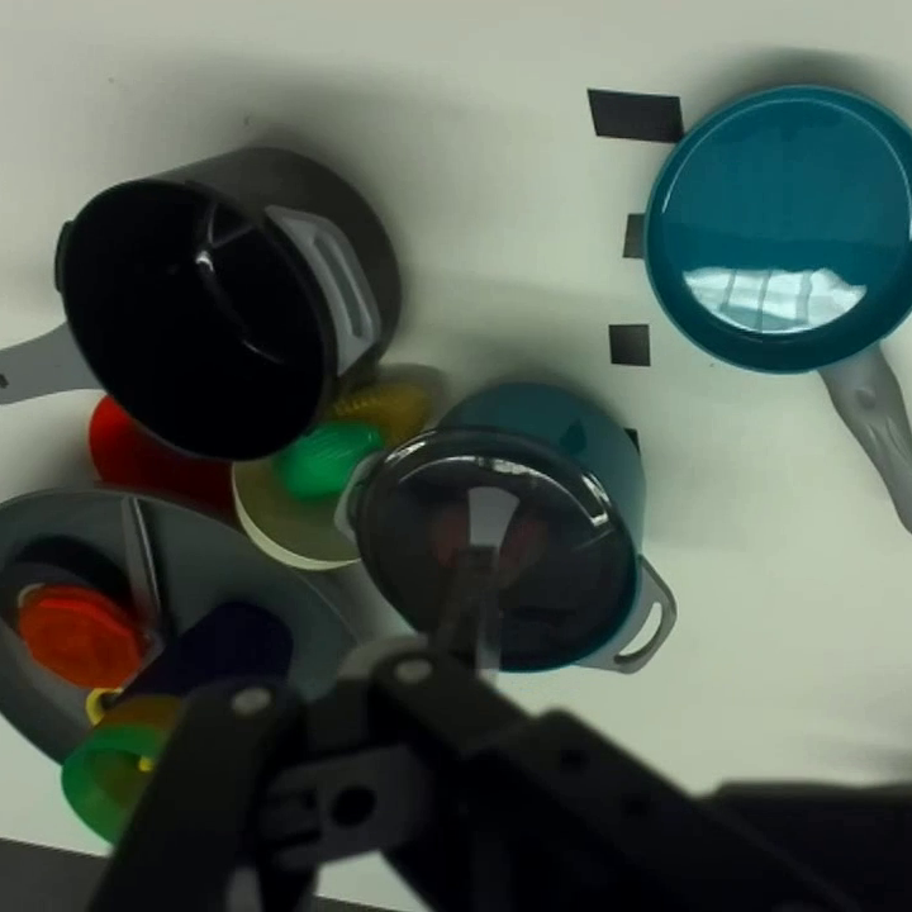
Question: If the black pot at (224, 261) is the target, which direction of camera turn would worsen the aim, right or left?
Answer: right

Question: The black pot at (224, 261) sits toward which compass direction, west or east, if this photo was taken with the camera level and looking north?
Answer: west

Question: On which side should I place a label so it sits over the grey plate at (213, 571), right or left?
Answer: left

